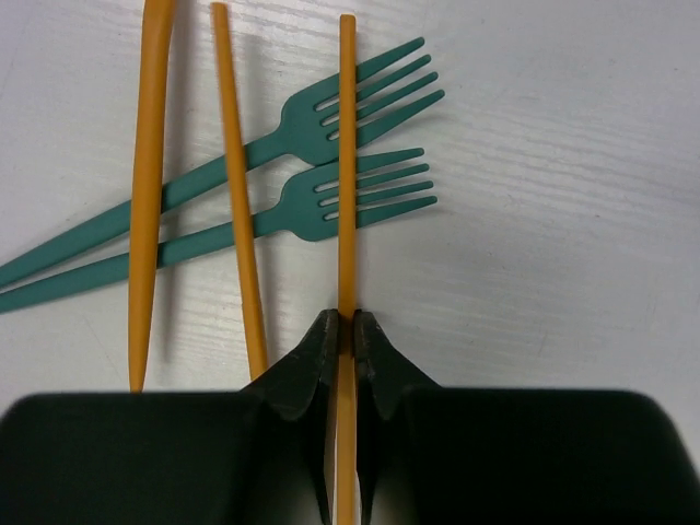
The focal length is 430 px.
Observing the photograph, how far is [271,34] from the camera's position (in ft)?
0.419

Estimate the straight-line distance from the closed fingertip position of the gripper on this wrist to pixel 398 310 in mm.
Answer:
18

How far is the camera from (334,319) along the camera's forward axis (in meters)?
0.136

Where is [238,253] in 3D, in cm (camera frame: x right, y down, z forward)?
(-3.5, -0.2, 13.9)

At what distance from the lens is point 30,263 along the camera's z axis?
148 mm

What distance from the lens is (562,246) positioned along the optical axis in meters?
0.141

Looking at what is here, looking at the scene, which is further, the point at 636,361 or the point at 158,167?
the point at 636,361

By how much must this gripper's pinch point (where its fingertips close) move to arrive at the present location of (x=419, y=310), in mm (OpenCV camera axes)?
(25, -4, 0)

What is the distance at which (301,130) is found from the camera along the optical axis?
132 mm

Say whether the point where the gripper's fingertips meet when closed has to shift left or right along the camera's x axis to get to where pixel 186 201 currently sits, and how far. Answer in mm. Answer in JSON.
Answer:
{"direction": "left", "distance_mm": 52}

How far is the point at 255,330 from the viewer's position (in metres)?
0.146

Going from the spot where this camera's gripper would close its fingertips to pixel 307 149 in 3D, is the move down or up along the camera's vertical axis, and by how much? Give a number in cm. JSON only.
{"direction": "up", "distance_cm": 5.5}

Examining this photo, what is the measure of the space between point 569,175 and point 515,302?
4.5 centimetres

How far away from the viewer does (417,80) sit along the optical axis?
0.413ft

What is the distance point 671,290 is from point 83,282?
0.200 metres

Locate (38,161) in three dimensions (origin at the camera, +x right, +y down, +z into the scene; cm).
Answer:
(-10.1, -3.3, 14.0)

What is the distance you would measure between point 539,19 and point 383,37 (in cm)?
4.5

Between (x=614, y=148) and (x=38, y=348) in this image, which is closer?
(x=614, y=148)

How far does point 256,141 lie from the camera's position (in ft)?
0.435

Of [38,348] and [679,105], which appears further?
[38,348]

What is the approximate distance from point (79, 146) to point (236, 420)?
0.135 metres

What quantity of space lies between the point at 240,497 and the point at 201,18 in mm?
134

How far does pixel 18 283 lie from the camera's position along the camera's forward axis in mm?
153

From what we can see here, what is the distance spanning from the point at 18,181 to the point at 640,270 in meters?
0.210

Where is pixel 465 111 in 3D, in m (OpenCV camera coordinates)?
(0.036, -0.046, 0.131)
